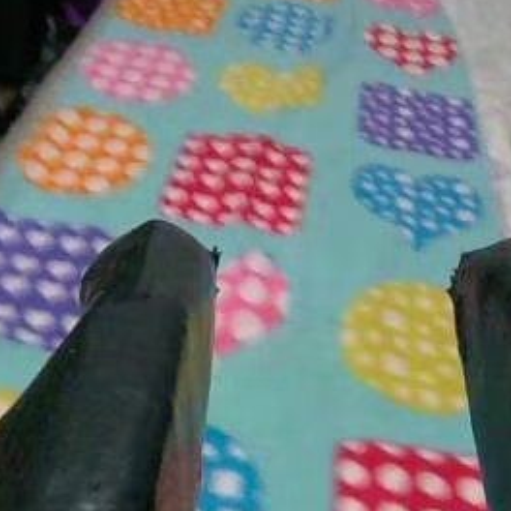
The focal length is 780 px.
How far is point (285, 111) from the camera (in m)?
0.853
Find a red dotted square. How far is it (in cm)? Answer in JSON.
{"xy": [235, 179], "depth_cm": 74.8}
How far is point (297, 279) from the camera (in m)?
0.655
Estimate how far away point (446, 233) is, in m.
0.728
